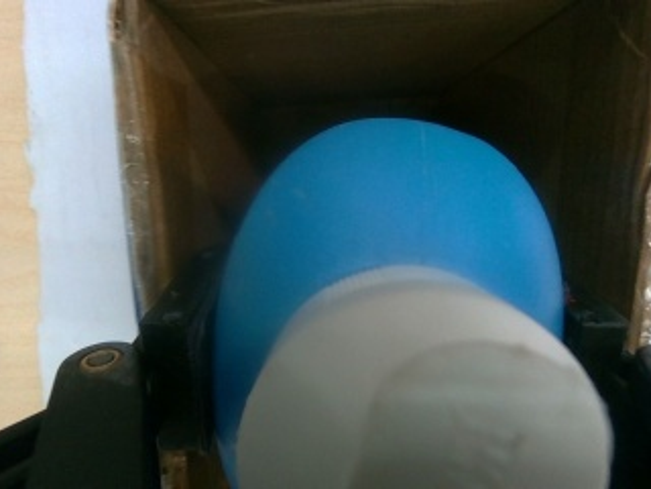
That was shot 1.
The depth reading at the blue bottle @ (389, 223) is 7cm.
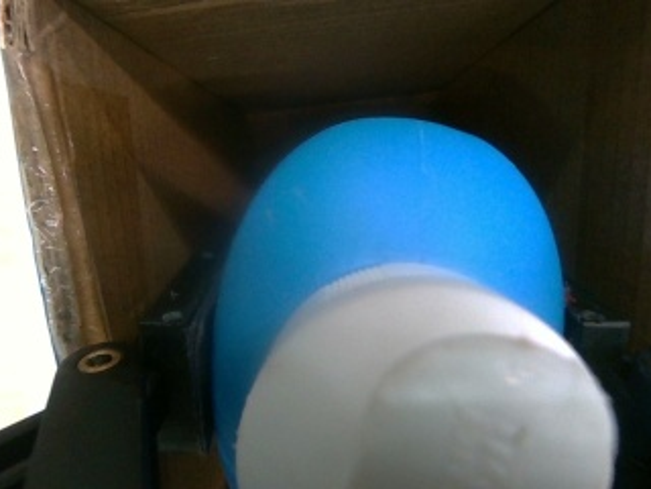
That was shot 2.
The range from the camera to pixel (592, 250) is 8cm.
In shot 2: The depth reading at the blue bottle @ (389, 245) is 7cm.
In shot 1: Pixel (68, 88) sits 24cm from the camera.
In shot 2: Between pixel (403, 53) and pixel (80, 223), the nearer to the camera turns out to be pixel (80, 223).
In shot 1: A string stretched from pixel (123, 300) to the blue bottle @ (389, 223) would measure 23cm.
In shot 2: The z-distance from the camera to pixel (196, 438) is 8cm.
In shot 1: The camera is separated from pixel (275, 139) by 23cm.
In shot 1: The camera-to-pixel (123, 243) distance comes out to 25cm.
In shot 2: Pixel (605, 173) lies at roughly 9cm from the camera.
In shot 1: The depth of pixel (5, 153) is 26cm.
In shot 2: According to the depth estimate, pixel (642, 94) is 7cm from the camera.
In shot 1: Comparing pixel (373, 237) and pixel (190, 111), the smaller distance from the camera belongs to pixel (373, 237).
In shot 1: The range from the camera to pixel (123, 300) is 26cm.
